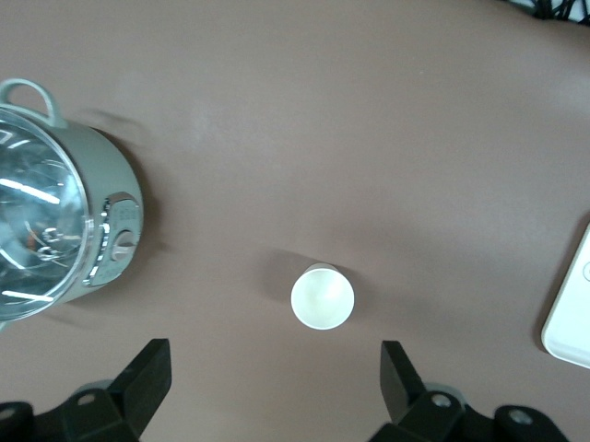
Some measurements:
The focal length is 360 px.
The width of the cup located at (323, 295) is 8cm.
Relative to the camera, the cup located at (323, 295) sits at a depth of 44cm.
